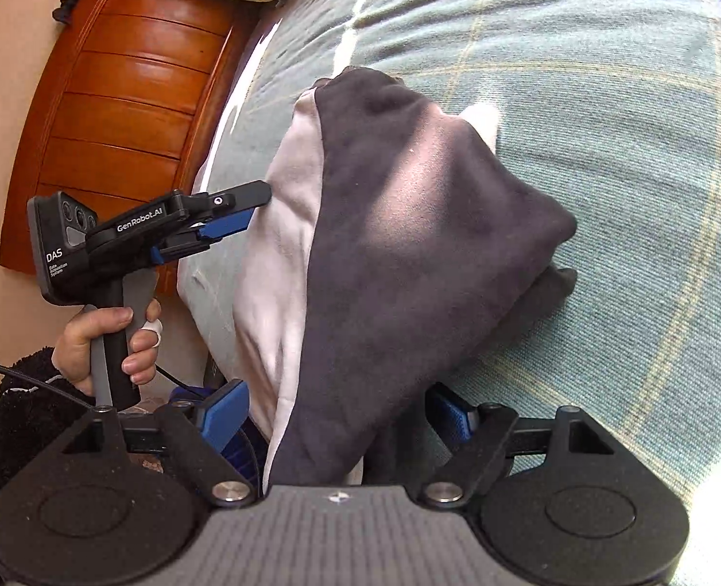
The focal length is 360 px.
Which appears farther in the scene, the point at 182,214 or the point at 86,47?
the point at 86,47

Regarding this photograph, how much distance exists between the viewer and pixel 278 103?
16.62 inches

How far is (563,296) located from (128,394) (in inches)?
11.71

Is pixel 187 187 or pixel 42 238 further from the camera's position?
pixel 187 187

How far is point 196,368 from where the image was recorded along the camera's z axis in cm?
109.1

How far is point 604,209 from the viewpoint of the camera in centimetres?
11.8

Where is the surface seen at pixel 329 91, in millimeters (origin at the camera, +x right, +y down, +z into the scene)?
(-19, -134, 212)

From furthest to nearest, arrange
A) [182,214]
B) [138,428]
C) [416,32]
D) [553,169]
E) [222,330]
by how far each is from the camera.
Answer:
[222,330] > [416,32] > [182,214] > [553,169] > [138,428]

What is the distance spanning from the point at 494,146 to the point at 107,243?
23.9 cm

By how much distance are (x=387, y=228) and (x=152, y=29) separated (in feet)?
3.27

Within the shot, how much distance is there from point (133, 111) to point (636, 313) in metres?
1.01

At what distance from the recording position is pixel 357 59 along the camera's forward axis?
11.23 inches

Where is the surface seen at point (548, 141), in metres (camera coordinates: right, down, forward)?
(0.088, -0.071, 0.140)

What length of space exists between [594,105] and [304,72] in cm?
35.9

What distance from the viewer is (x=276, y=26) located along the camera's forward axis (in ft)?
1.90

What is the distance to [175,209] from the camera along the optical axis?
0.646 feet

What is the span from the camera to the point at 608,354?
0.11 m

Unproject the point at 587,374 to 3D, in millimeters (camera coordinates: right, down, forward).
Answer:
(88, 30, 116)

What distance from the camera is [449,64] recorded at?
0.20 metres

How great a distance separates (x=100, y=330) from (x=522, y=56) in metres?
0.34

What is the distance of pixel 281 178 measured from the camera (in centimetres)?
23.7

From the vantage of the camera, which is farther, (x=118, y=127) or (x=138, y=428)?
(x=118, y=127)

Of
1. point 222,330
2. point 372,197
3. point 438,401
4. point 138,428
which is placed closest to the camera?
point 138,428
